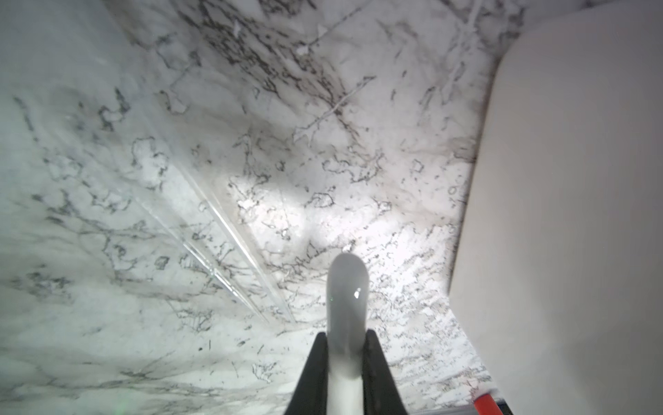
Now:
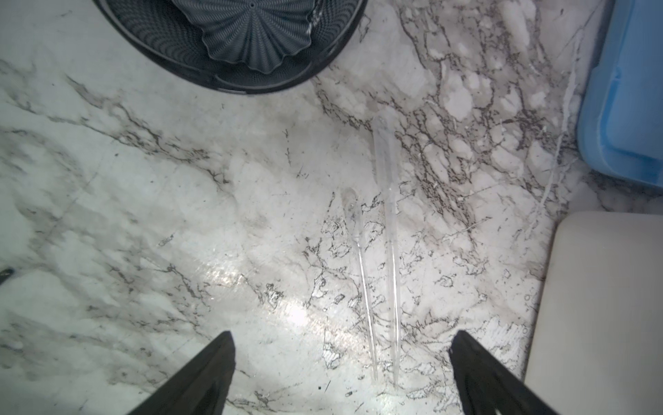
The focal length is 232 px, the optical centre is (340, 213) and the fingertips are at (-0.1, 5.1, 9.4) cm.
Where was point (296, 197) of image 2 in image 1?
out of view
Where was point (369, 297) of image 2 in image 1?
[208, 250]
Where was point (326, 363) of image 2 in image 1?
[193, 328]
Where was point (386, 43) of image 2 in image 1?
out of view
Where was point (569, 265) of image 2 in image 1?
[506, 133]
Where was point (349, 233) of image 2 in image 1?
[111, 169]
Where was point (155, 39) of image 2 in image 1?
out of view
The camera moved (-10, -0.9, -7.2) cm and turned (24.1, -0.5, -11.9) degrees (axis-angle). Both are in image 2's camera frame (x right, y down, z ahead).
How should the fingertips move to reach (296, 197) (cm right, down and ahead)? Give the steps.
In image 1: out of view, so can't triangulate
Estimated depth ~ 16.3 cm
Right of the camera = (x - centre x) * depth / focal length = (296 - 340) * 16.3 / 232 = -3.1 cm
Down from the camera = (y - centre y) * depth / focal length = (197 - 213) * 16.3 / 232 = -1.1 cm
From the fingertips = (right, down, depth) - fingertips = (-3.1, -1.1, 16.3) - (-0.1, 5.1, 9.4) = (-3.0, -6.2, 6.9) cm
Would the fingertips close on that exact spot? no
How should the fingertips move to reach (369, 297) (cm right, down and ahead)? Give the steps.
In image 1: (208, 250)
Lens distortion: small
Without the rotation = (208, 250) rotated by (-24.1, 0.5, 11.9) degrees = (175, 328)
Parallax in x = 175 - 369 = -194 px
Pixels from centre = 175 - 340 = -165 px
Depth = (focal length * move right - pixels from centre * move ahead) / parallax = (232 * (-10) - (-165) * (-7.2)) / (-194) = (-2320 - 1188) / (-194) = -3508 / (-194) = 18.1 cm
Right of the camera ~ 2.2 cm
Down from the camera ~ 6.2 cm
From the fingertips = (right, down, depth) - fingertips = (2.2, 6.2, 18.1) - (-0.1, 5.1, 9.4) = (2.3, 1.1, 8.7) cm
Would the fingertips close on that exact spot? no
